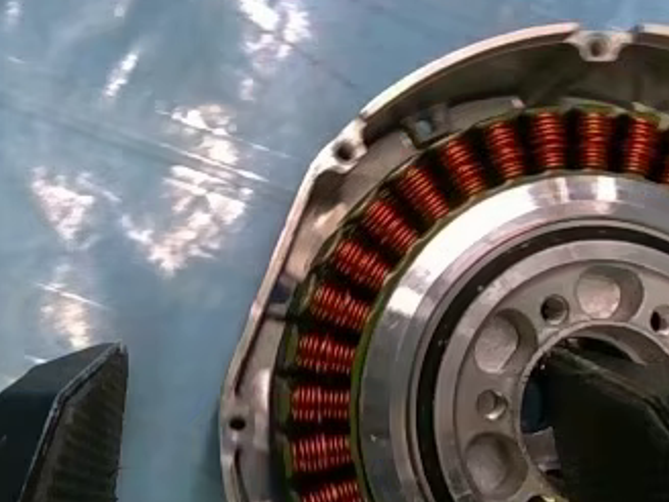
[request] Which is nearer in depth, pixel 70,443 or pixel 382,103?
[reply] Pixel 70,443.
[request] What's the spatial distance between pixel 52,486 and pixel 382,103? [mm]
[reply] Roughly 67 millimeters.
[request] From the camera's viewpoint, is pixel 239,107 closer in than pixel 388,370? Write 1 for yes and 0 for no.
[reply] 0
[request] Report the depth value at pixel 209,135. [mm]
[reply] Roughly 132 millimeters.
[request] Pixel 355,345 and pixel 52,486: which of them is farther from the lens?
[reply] Pixel 355,345.
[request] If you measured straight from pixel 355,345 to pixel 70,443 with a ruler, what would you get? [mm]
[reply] Roughly 43 millimeters.
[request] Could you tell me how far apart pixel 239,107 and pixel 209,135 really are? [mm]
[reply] Roughly 7 millimeters.
